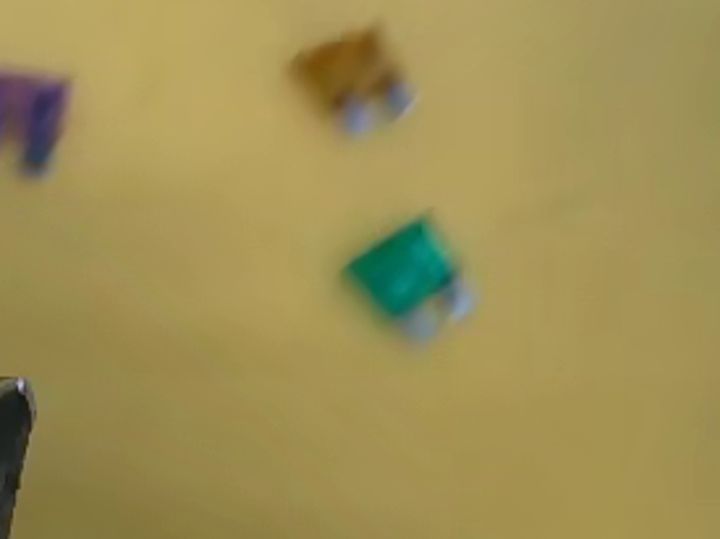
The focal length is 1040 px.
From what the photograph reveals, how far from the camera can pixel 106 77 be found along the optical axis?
0.601 ft

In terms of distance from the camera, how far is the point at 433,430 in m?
0.16

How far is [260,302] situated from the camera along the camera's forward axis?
0.17 m

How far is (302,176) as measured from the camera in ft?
0.60

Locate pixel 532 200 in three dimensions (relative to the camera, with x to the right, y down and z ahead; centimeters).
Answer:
(3.1, -1.2, 19.1)

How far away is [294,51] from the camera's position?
0.639 ft

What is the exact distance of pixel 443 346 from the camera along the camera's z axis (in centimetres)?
17.3

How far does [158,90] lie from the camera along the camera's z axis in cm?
18.5

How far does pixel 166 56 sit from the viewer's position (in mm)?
188

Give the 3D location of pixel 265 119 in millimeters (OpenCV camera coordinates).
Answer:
(-17, -27, 187)

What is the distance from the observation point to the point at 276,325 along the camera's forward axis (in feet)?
0.55

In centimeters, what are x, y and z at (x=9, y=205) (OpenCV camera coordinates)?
(-5.8, -1.1, 16.8)
